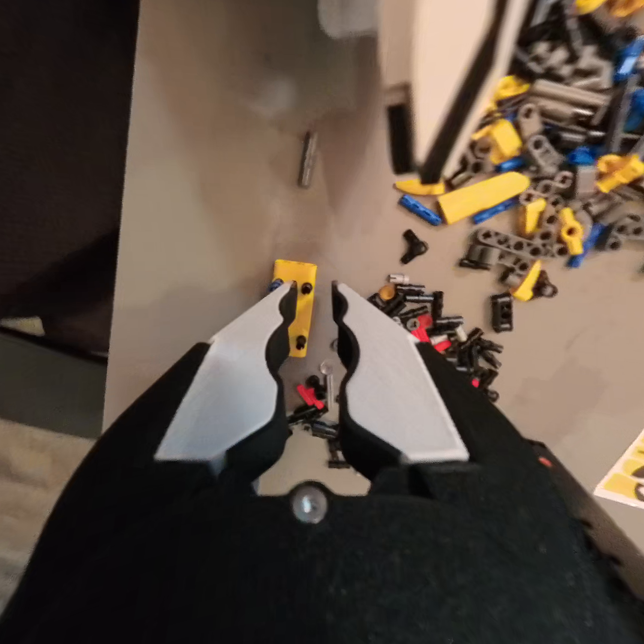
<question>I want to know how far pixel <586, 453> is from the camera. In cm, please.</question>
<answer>20.9</answer>
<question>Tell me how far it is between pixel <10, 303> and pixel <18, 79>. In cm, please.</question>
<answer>11.7</answer>
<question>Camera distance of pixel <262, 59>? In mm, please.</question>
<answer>137</answer>
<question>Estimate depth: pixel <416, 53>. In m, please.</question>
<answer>0.051</answer>
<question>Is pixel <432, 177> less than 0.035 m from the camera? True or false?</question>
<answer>false</answer>
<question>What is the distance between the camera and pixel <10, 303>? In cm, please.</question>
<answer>17.3</answer>
